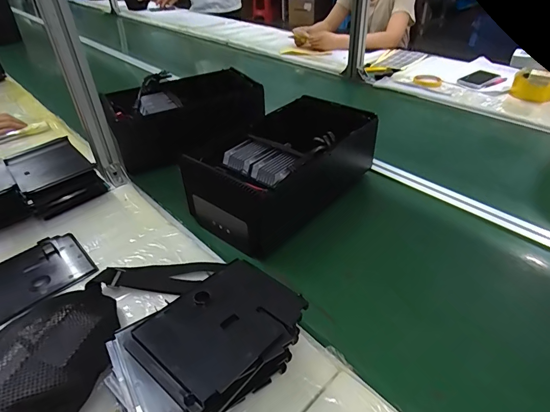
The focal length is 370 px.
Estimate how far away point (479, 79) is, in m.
1.19
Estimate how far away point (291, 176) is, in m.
0.65
